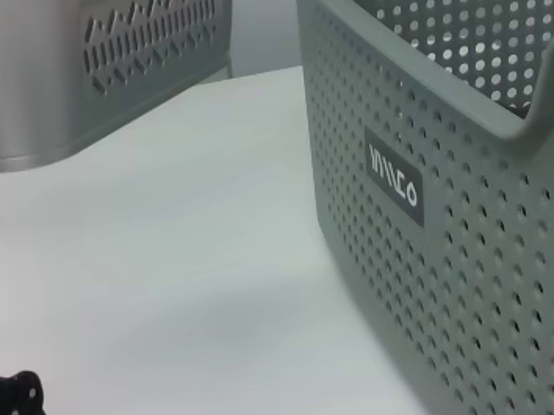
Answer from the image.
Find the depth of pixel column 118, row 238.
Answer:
Pixel column 118, row 238 sits about 21.0 inches away.
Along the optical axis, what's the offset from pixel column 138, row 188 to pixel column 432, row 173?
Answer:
Just about -10.5 inches.
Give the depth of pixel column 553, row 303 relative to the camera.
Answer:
Looks like 10.5 inches.
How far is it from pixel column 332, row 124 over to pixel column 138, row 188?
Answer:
Just about 7.7 inches.
